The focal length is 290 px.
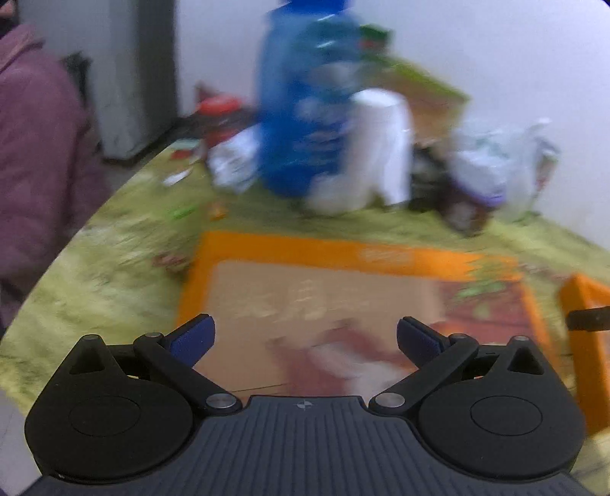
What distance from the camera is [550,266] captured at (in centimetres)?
36.3

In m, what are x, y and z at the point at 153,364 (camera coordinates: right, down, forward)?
(-0.046, 0.035, 0.073)

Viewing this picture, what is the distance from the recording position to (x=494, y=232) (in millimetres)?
398

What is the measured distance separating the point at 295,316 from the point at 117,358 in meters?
0.16

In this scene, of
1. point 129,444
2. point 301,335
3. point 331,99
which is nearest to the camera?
point 129,444

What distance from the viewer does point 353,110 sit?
11.62 inches

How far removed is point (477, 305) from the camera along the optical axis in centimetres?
25.4

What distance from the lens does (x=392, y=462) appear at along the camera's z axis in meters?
0.04

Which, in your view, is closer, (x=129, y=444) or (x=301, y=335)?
(x=129, y=444)

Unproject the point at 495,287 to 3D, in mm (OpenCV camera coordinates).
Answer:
(217, 44, 272)

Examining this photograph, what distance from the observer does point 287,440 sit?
48mm

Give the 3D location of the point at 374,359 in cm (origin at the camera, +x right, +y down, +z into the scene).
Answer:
(5.4, 8.8, 21.1)

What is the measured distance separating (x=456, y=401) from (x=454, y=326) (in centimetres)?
21.3

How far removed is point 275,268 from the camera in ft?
0.85

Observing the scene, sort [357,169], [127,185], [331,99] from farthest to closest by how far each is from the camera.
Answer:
[127,185], [357,169], [331,99]

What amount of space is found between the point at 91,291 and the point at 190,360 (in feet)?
0.80

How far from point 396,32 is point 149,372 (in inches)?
19.44

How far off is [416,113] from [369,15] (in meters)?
0.18

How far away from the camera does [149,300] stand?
262 millimetres

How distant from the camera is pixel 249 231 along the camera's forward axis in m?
0.34

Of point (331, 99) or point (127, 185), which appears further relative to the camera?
point (127, 185)

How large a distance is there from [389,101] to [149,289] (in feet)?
1.13
